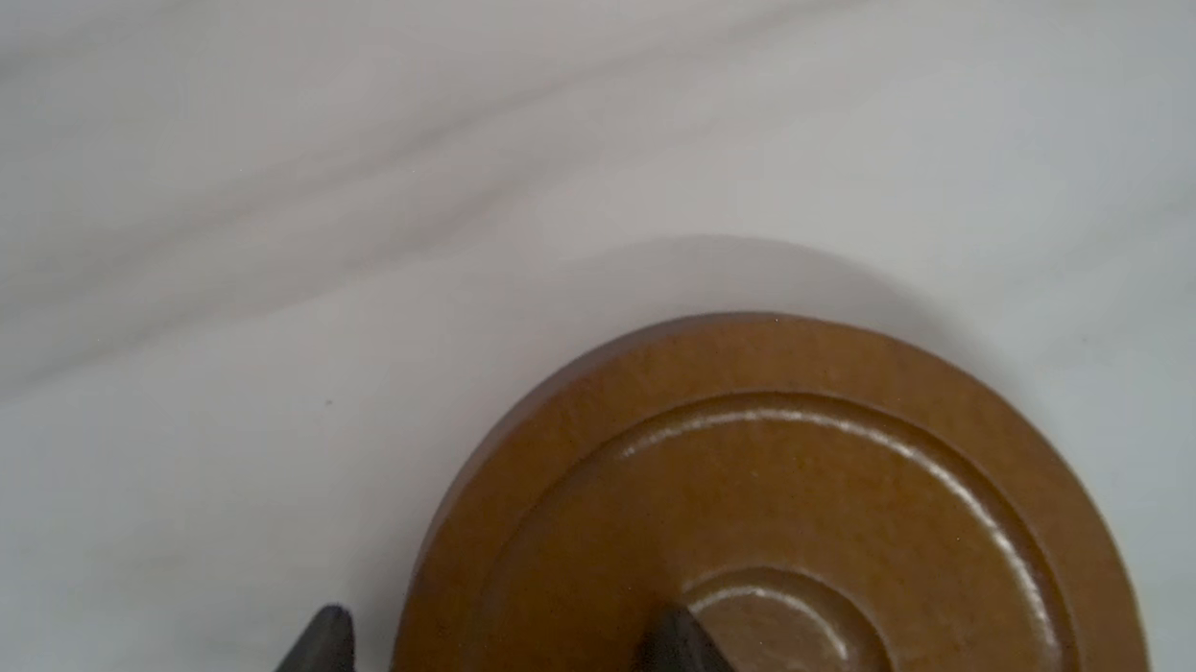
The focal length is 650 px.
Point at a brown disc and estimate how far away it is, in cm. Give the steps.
Pixel: (765, 469)
Edges: (410, 593), (1131, 593)
Size in pixels = 1131 - 410 = 721 px
Physical size ≈ 10.2 cm
Distance = focal length · physical size / size in pixels = 650 · 10.2 / 721 = 9.2 cm
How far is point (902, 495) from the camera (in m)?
0.09
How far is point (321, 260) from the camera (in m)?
0.10
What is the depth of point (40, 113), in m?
0.10
